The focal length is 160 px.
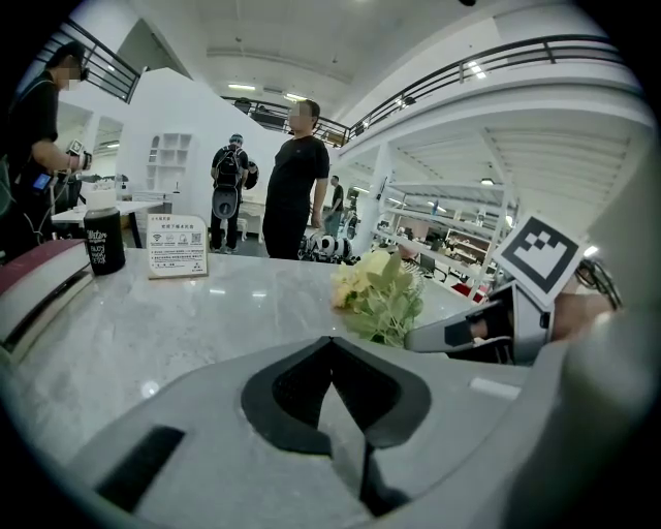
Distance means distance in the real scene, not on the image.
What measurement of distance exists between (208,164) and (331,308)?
3.561 metres

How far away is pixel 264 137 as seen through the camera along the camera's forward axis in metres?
2.547

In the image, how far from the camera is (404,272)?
0.711 feet

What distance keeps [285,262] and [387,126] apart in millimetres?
3180

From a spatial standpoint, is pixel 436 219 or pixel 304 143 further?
pixel 436 219

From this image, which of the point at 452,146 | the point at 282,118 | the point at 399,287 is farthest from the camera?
the point at 282,118

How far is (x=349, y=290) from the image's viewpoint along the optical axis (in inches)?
10.47

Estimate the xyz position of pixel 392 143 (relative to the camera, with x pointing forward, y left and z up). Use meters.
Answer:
(2.310, -1.114, 2.110)

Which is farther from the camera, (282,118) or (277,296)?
(282,118)

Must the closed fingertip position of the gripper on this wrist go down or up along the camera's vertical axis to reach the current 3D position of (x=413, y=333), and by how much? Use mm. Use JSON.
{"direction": "down", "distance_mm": 25}

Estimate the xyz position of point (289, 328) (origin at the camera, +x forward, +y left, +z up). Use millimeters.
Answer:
(211, 60, -98)

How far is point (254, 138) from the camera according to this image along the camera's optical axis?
2.452m

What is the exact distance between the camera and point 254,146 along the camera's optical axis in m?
2.509

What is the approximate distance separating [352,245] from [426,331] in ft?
10.103

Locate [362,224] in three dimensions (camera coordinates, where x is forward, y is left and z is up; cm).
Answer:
(285.6, -58.2, 67.0)

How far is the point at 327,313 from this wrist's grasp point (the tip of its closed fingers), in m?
0.163

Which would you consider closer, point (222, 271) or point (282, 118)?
point (222, 271)

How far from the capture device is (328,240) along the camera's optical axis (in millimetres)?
2936

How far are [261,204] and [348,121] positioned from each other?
18.984ft

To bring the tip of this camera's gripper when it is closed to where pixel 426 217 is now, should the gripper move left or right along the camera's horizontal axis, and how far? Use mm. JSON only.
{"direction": "right", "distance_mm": 1152}

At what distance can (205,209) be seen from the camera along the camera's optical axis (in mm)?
2476

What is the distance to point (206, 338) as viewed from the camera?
0.150 meters

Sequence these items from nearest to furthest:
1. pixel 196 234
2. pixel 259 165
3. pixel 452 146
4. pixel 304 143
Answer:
pixel 196 234
pixel 304 143
pixel 452 146
pixel 259 165

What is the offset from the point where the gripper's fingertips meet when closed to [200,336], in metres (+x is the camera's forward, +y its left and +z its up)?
(0.039, 0.169, -0.041)

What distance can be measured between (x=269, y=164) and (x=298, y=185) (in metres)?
2.484

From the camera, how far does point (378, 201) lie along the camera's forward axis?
2.619 m

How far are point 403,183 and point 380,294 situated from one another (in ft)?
8.112
